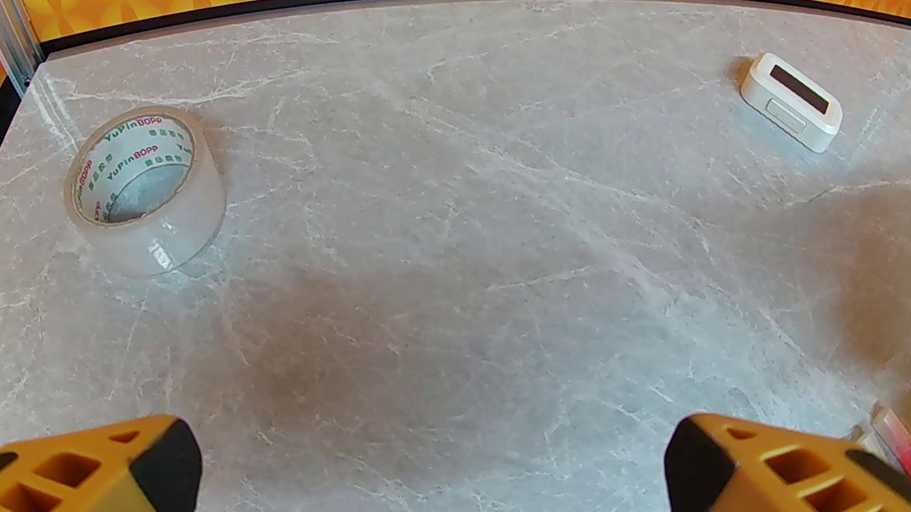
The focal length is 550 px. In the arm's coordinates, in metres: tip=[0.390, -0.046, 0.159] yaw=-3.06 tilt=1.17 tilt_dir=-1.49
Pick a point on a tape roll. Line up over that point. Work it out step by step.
Tape roll: pixel (155, 226)
Going straight down, the gripper lands at: (402, 506)
Gap right in the picture ≈ -0.122 m
Gap up in the picture ≈ 0.124 m
Picture right, in the arm's axes = (cos(yaw), sin(yaw)) = (cos(-3.06), sin(-3.06)) = (-0.997, -0.082)
Picture up, in the arm's axes = (-sin(yaw), cos(yaw)) = (0.082, -0.997)
Move = gap right × picture right + gap up × picture up = -0.122 × (-0.997, -0.082) + 0.124 × (0.082, -0.997) = (0.132, -0.114) m
New position = tip + move = (0.390, -0.046) + (0.132, -0.114) = (0.522, -0.160) m
Distance to move = √(0.132² + (-0.114)²) = 0.174 m
Lined up before the move (within 0.02 m)? 0.174 ≥ 0.02, so no
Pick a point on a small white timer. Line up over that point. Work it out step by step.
Small white timer: pixel (775, 90)
Going straight down, the gripper lands at: (402, 506)
Gap right in the picture ≈ 0.286 m
Gap up in the picture ≈ 0.239 m
Picture right, in the arm's axes = (cos(yaw), sin(yaw)) = (cos(-3.06), sin(-3.06)) = (-0.997, -0.082)
Picture up, in the arm's axes = (-sin(yaw), cos(yaw)) = (0.082, -0.997)
Move = gap right × picture right + gap up × picture up = 0.286 × (-0.997, -0.082) + 0.239 × (0.082, -0.997) = (-0.266, -0.262) m
New position = tip + move = (0.390, -0.046) + (-0.266, -0.262) = (0.124, -0.308) m
Distance to move = √((-0.266)² + (-0.262)²) = 0.373 m
Lined up before the move (within 0.02 m)? 0.373 ≥ 0.02, so no
